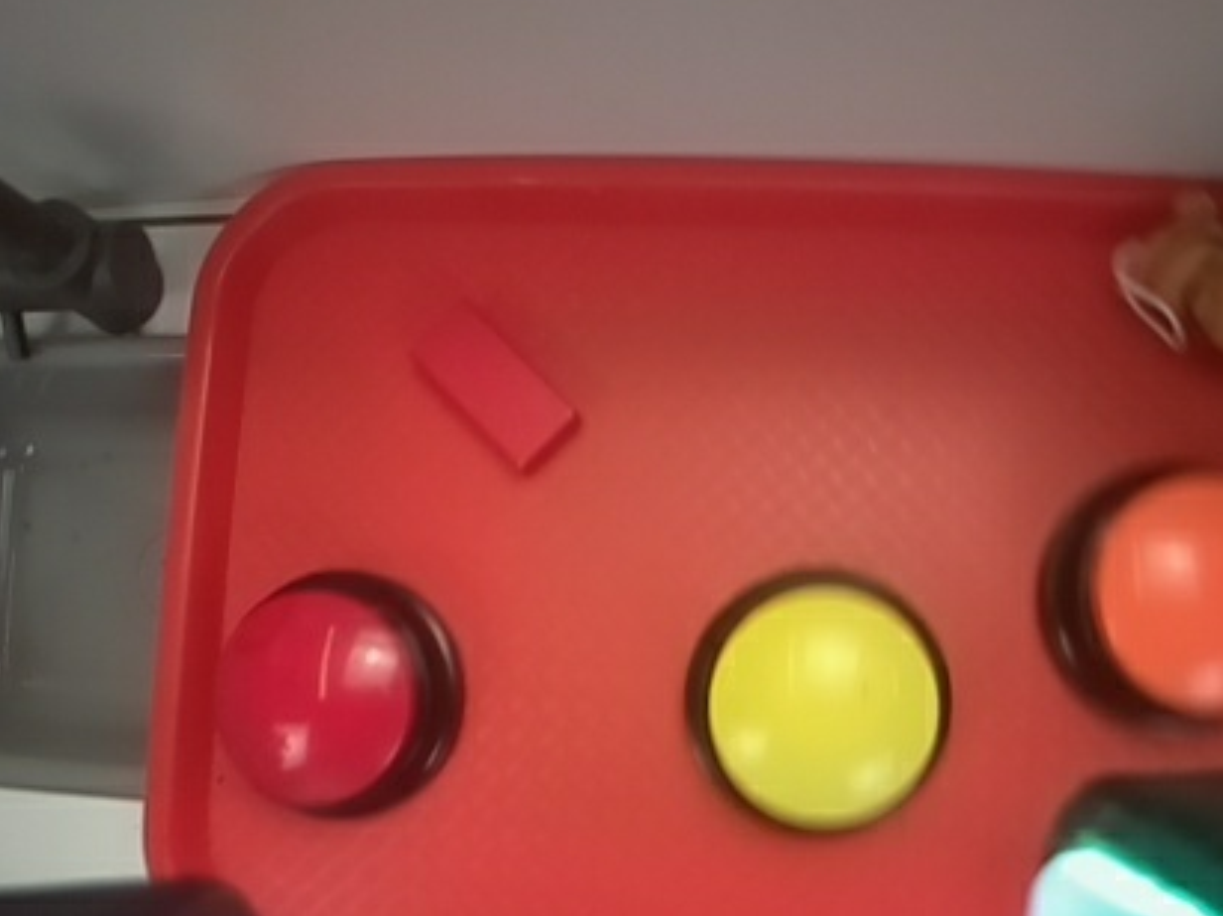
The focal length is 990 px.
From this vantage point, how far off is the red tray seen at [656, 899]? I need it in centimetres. Depth: 33.2 centimetres.
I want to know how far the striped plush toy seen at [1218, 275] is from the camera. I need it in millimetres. That's 312 millimetres.
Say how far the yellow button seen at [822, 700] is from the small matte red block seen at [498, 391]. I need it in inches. Approximately 6.0 inches.
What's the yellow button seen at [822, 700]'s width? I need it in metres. About 0.081 metres across.
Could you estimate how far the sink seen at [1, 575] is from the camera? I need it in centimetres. 36.7 centimetres from the camera.
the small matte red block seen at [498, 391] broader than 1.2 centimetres Yes
